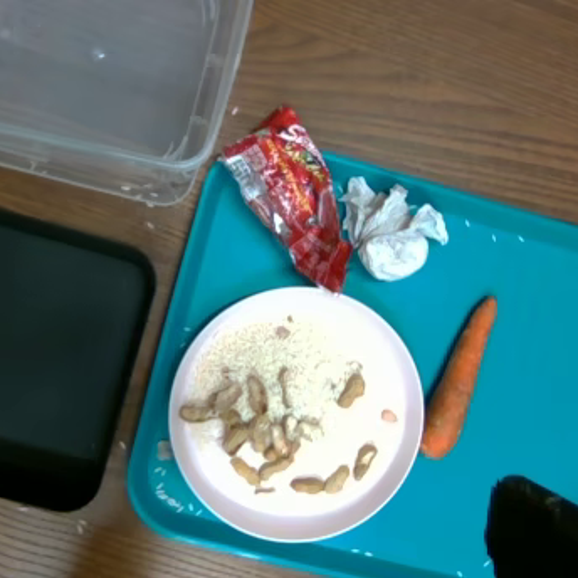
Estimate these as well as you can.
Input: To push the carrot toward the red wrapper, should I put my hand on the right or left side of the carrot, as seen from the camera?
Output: Right.
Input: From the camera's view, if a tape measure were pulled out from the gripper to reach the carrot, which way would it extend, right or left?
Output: Right.
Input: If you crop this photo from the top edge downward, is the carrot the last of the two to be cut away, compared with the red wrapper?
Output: Yes.
